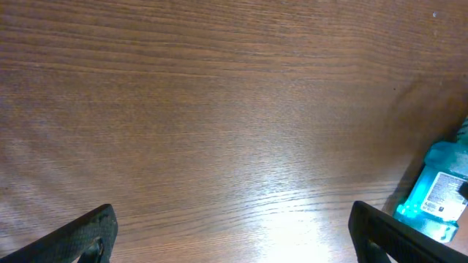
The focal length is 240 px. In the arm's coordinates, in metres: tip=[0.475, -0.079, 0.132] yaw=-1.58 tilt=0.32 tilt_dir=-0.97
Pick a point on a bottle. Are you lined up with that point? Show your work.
Bottle: pixel (431, 209)
Spot straight below the gripper: (194, 128)
Error right in the picture ≈ 0.310 m
Error up in the picture ≈ -0.126 m
Picture right, in the arm's axes = (cos(yaw), sin(yaw)) = (cos(-1.58), sin(-1.58)) = (-0.009, -1.000)
Picture up, in the arm's axes = (-sin(yaw), cos(yaw)) = (1.000, -0.009)
Move = error right · picture right + error up · picture up = 0.310 · (-0.009, -1.000) + (-0.126) · (1.000, -0.009) = (-0.129, -0.309) m
New position = tip + move = (0.475, -0.079) + (-0.129, -0.309) = (0.346, -0.388) m
Length of the move = √((-0.129)² + (-0.309)²) = 0.335 m
Lined up (within 0.02 m)? 0.335 ≥ 0.02, so no
